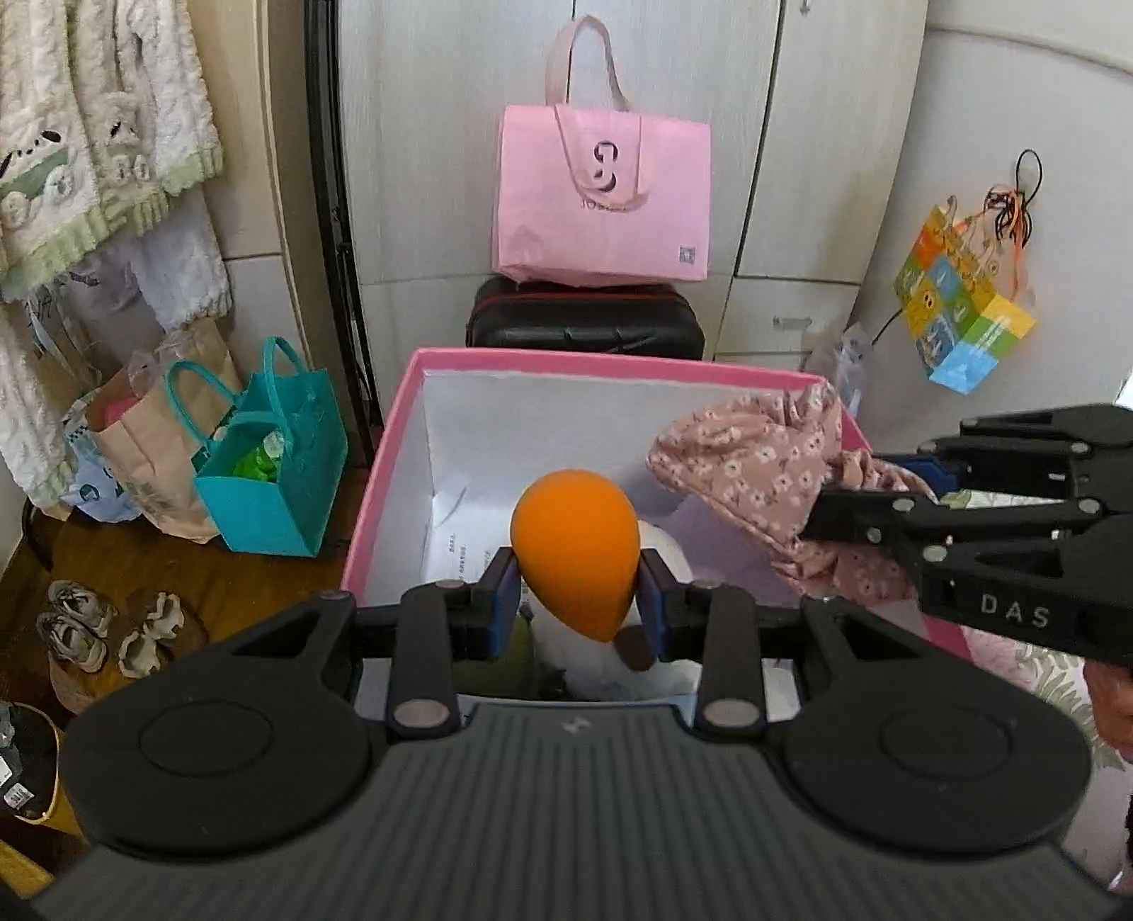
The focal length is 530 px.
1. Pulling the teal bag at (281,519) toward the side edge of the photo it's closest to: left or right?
Left
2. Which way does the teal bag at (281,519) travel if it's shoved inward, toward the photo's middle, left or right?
Right
